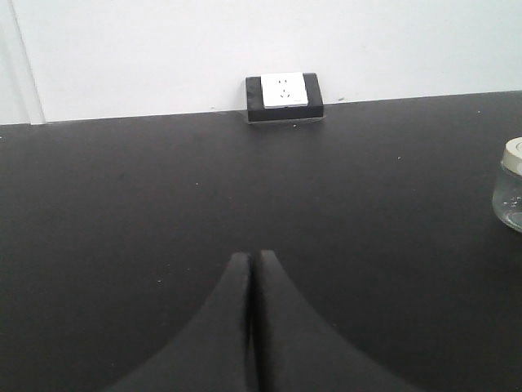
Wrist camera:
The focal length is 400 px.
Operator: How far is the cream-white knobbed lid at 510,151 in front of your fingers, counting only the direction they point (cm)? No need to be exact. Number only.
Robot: 26
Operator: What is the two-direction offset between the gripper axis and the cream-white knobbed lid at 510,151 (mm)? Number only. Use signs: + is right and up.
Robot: 246, -45
